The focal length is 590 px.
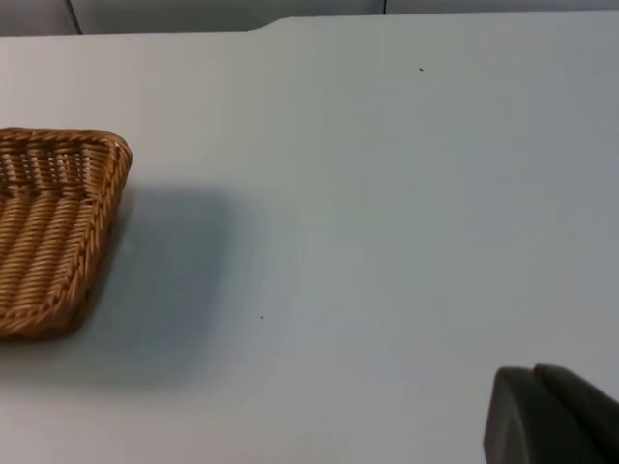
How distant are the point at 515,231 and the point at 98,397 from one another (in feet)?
1.180

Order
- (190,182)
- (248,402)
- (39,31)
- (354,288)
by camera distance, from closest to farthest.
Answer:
(248,402) → (354,288) → (190,182) → (39,31)

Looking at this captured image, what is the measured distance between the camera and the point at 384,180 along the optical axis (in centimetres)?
55.3

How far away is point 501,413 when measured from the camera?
113 millimetres

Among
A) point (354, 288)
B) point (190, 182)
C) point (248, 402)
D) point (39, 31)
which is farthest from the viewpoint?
point (39, 31)

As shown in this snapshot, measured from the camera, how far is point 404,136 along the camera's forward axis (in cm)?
59.1

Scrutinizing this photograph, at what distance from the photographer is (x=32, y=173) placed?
1.701 ft

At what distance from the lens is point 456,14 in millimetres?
725

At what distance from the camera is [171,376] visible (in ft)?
1.406

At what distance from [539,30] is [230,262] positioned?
0.477 meters

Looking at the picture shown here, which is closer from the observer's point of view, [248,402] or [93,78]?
[248,402]

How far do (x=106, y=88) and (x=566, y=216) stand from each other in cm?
48.8

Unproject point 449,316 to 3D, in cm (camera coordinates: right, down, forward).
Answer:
(10.9, 5.3, 45.7)

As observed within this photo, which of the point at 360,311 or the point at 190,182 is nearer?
the point at 360,311

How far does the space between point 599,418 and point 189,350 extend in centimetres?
37.5

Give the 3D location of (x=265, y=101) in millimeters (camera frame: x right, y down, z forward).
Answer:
(-46, -159, 632)

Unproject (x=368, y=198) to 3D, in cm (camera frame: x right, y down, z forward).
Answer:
(5.5, -4.6, 53.9)

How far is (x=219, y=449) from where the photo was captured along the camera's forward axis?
1.287 feet

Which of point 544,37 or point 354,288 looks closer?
point 354,288

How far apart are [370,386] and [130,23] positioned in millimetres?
601

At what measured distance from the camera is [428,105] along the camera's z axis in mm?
620

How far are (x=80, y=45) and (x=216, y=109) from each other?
0.689 feet

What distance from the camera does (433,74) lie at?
2.143ft
